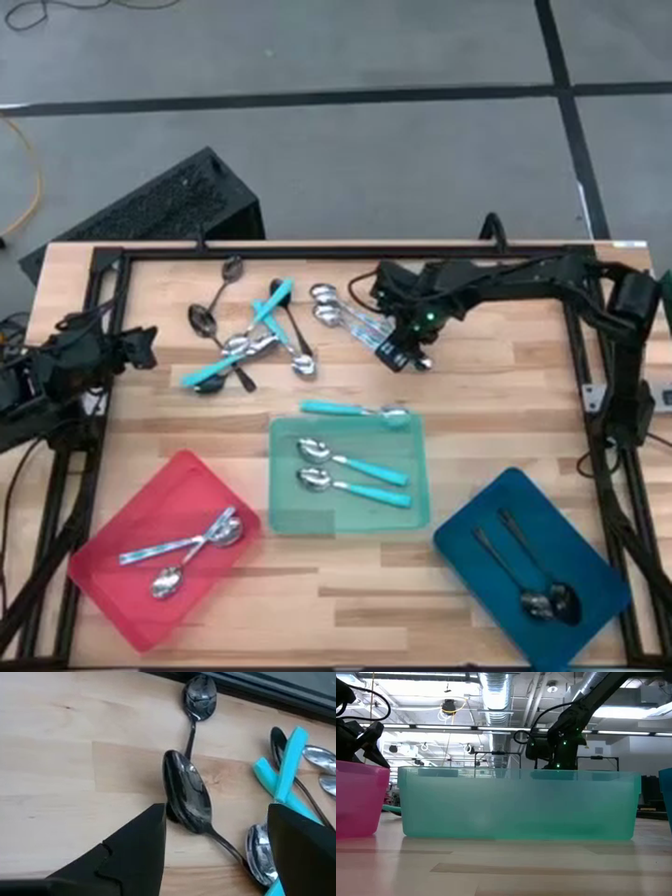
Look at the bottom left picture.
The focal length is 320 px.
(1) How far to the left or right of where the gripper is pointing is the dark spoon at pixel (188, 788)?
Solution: About 0.4 inches to the left.
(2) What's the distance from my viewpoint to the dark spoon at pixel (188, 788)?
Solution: That's 9.1 inches.
